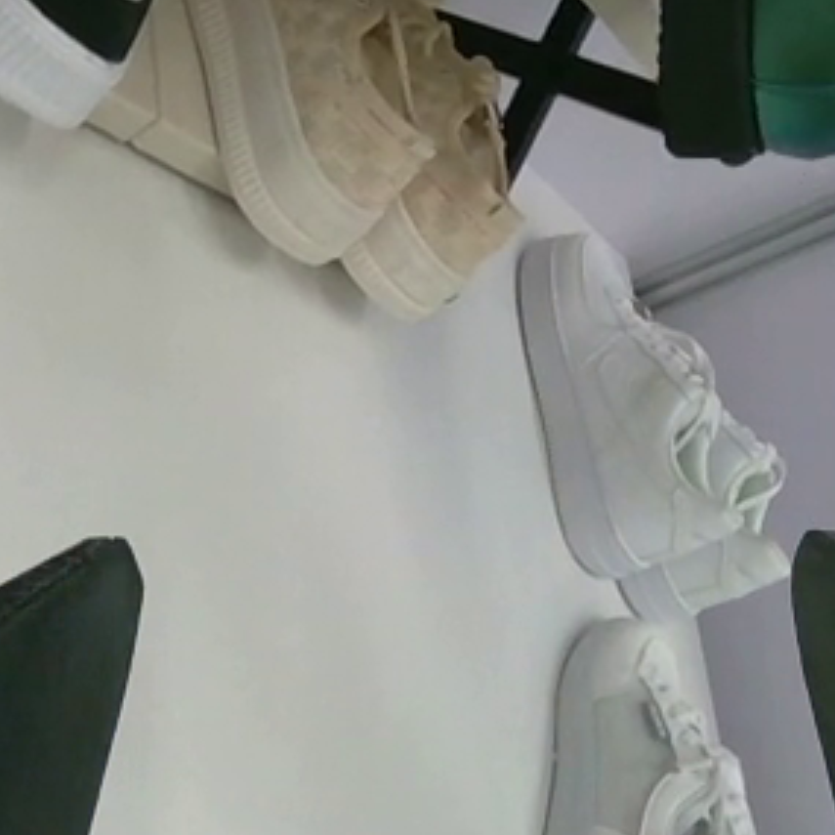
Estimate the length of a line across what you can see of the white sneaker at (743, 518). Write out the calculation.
Real size ≈ 14.9 cm
Opposite edges: (679, 619), (781, 459)
Apparent size = √((781 − 679)² + (619 − 459)²) = 190 px
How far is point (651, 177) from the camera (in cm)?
102.1
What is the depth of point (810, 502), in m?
1.000
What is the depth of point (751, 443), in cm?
86.6
